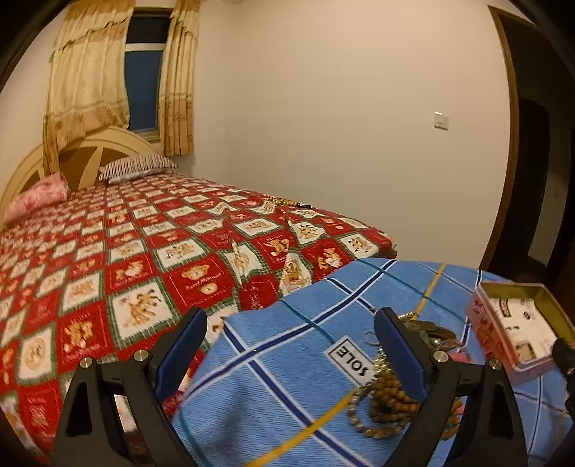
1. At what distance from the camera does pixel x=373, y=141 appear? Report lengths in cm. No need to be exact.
about 119cm
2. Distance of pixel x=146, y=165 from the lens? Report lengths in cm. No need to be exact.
about 130cm
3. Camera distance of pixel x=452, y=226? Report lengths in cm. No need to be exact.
about 105cm
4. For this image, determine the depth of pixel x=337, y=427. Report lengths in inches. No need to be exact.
about 5in
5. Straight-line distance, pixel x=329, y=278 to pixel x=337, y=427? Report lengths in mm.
about 193mm
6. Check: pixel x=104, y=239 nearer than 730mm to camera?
yep
